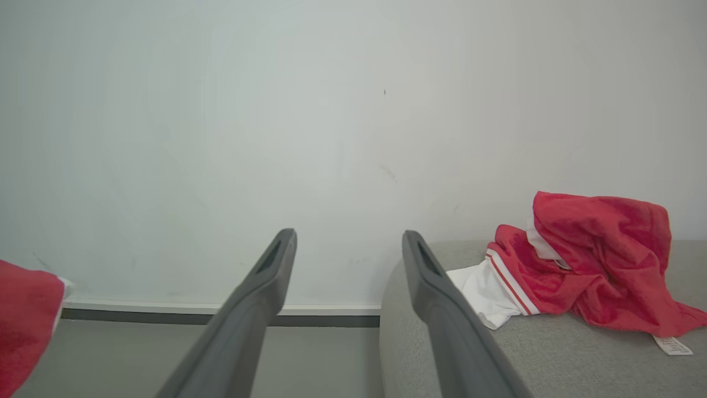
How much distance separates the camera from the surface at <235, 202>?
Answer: Somewhere near 61.5 centimeters.
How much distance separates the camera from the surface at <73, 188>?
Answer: Somewhere near 60.1 centimeters.
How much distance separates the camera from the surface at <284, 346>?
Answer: Somewhere near 69.4 centimeters.
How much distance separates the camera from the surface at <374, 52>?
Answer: Somewhere near 49.8 centimeters.
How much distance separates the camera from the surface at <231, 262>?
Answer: Somewhere near 68.1 centimeters.
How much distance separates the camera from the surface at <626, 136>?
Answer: Somewhere near 54.1 centimeters.
